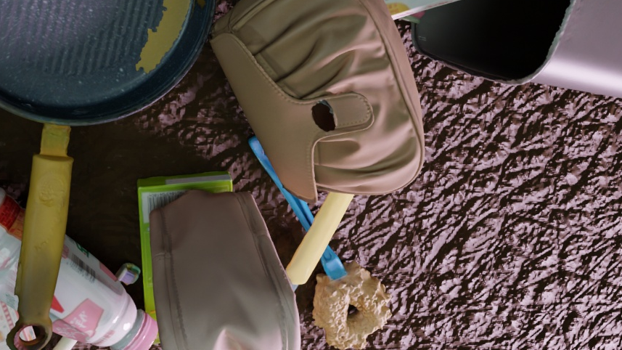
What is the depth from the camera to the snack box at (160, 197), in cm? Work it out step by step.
Opposite edges: (154, 176), (154, 317)
Actual size across the line of sight ≈ 13.2 cm
Apparent size = 317 - 176 = 141 px
Focal length ≈ 670 px
Depth = focal length · actual size / apparent size = 670 · 13.2 / 141 = 62.7 cm
